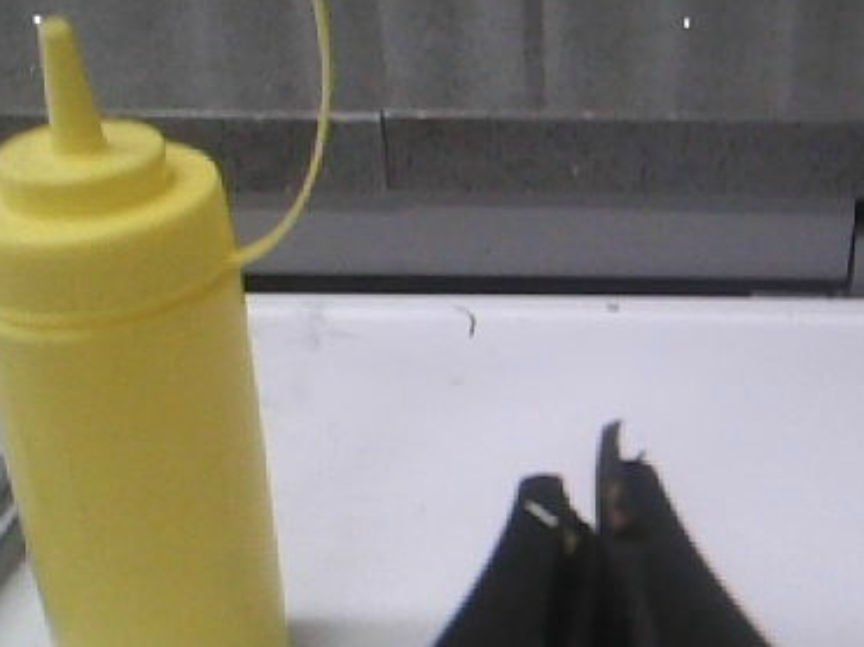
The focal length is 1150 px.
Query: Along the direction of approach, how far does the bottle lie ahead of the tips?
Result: 143 mm or so.
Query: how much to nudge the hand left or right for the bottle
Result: From here, 110 mm to the left.
